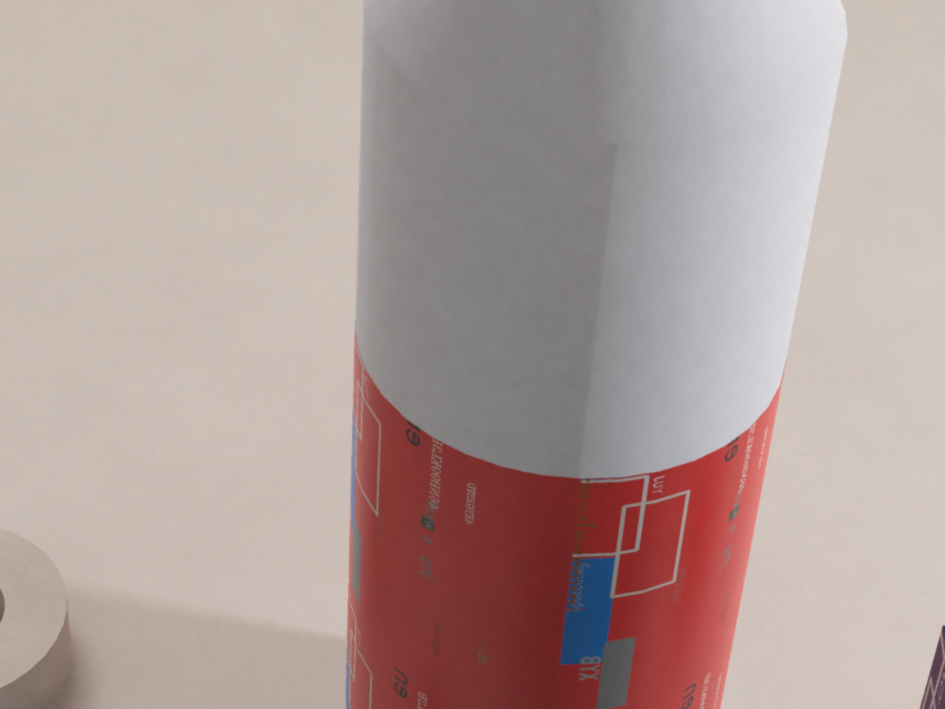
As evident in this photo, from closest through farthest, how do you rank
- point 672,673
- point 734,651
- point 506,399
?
point 506,399 < point 672,673 < point 734,651

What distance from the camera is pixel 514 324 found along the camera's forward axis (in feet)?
1.333

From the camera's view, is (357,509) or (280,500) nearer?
(357,509)

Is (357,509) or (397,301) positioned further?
(357,509)

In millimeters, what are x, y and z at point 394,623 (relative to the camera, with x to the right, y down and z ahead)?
(-16, 57, 476)

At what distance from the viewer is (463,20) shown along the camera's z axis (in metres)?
0.382

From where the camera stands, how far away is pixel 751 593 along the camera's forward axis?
0.622m

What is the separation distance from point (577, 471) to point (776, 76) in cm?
8.7

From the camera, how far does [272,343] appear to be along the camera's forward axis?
2.267ft

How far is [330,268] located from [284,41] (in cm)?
13.3

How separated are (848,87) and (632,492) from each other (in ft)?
1.366

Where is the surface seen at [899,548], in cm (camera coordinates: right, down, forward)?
(12.1, 5.5, 63.8)

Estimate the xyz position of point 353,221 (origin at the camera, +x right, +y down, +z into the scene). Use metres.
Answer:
(-0.039, -0.043, 0.740)

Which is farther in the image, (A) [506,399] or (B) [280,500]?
(B) [280,500]

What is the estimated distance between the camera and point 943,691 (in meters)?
0.369

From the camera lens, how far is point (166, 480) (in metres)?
0.643

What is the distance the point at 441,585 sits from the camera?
45.8 centimetres

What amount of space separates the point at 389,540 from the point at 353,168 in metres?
0.315

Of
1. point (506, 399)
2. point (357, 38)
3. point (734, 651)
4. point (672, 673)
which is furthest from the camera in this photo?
point (357, 38)

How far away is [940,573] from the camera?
2.072 ft

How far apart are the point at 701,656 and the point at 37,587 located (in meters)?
0.191

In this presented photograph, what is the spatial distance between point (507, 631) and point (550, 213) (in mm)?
106

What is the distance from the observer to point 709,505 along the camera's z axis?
446 millimetres
